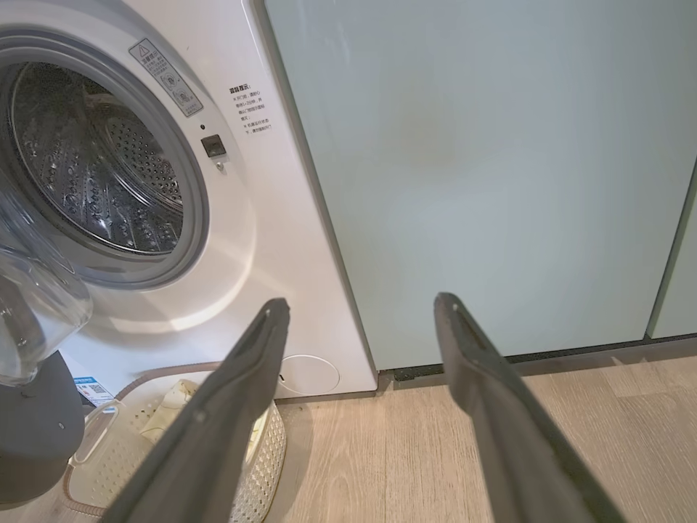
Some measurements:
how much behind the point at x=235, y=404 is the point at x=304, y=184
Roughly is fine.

331 mm

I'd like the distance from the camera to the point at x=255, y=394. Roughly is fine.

79 mm

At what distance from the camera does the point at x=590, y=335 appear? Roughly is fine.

516 mm

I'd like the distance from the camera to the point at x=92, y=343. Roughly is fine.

604 mm

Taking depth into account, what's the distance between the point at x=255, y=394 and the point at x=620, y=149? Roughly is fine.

446 mm

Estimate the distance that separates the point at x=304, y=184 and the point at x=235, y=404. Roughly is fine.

351 mm

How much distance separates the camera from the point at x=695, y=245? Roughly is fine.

421 mm

